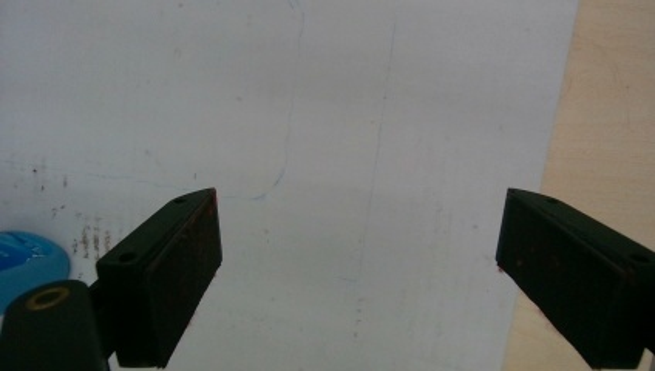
[INFO] pixel [363, 257] camera distance: 256 mm
[INFO] pixel [431, 337] depth value: 255 mm
[INFO] pixel [39, 70] z-depth: 284 mm
[INFO] depth to pixel [651, 198]: 239 mm
